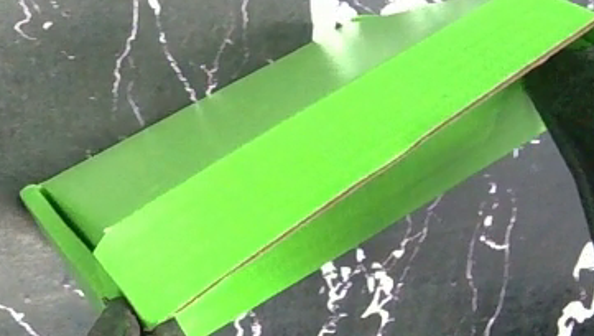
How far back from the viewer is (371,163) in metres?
0.141

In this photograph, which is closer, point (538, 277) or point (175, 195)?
point (175, 195)

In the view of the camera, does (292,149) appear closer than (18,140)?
Yes

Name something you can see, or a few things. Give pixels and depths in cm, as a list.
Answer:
- paper box (290, 170): 14.2 cm

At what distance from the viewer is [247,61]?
0.769 feet

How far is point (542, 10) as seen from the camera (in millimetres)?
171

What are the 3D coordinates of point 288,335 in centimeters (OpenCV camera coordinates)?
(-0.4, 6.3, 27.1)

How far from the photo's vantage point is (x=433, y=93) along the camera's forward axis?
0.155 meters

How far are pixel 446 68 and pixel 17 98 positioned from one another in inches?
4.59

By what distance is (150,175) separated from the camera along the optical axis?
16.7 cm

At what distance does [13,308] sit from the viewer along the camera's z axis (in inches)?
8.28

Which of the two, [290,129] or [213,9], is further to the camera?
[213,9]

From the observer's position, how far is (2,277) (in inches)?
8.11

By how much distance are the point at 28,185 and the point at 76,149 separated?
0.060 feet

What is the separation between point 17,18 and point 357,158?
0.110 metres

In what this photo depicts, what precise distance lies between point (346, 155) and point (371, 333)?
0.541ft

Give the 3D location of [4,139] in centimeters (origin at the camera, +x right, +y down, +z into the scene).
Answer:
(-8.5, -0.9, 19.7)

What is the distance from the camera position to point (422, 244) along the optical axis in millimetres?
294
